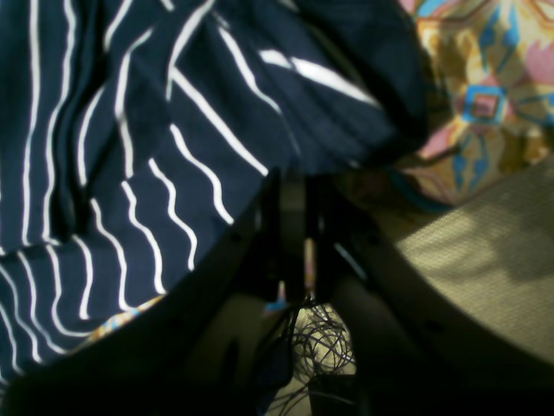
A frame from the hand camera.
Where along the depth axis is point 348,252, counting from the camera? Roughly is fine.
8 cm

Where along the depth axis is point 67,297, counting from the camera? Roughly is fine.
20 cm

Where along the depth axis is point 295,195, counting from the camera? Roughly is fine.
10 cm

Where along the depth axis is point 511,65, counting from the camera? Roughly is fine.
11 cm

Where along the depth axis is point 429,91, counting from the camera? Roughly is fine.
11 cm

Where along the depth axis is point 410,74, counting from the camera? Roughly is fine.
11 cm

